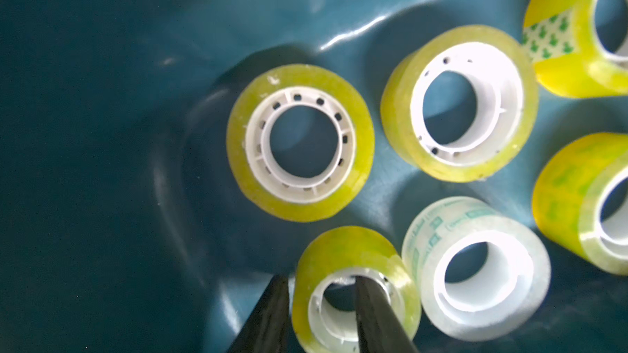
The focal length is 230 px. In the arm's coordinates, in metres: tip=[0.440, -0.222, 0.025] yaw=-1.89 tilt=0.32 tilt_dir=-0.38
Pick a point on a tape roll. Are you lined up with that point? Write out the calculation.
Tape roll: pixel (476, 51)
Going straight down, the gripper lands at: (317, 289)
Offset right in the image ~ 0.054 m
Offset up in the image ~ 0.085 m
Image right, in the arm's axes = (cos(yaw), sin(yaw)) = (cos(-1.89), sin(-1.89)) = (-0.314, -0.949)
Image up, in the arm's axes = (-sin(yaw), cos(yaw)) = (0.949, -0.314)
Move = offset right * image right + offset up * image up = 0.054 * (-0.314, -0.949) + 0.085 * (0.949, -0.314) = (0.064, -0.078) m
Target = tip + move = (0.440, -0.222) + (0.064, -0.078) = (0.504, -0.300) m
Distance to move = sqrt(0.064**2 + (-0.078)**2) = 0.101 m
Lined up (within 0.02 m)? 0.101 >= 0.02, so no
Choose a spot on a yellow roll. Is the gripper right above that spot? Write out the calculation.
Yellow roll: pixel (580, 171)
Going straight down, the gripper lands at: (317, 289)
Offset right in the image ~ 0.099 m
Offset up in the image ~ 0.045 m
Image right, in the arm's axes = (cos(yaw), sin(yaw)) = (cos(-1.89), sin(-1.89)) = (-0.314, -0.949)
Image up, in the arm's axes = (-sin(yaw), cos(yaw)) = (0.949, -0.314)
Move = offset right * image right + offset up * image up = 0.099 * (-0.314, -0.949) + 0.045 * (0.949, -0.314) = (0.012, -0.108) m
Target = tip + move = (0.440, -0.222) + (0.012, -0.108) = (0.452, -0.330) m
Distance to move = sqrt(0.012**2 + (-0.108)**2) = 0.109 m
Lined up (within 0.02 m)? 0.109 >= 0.02, so no
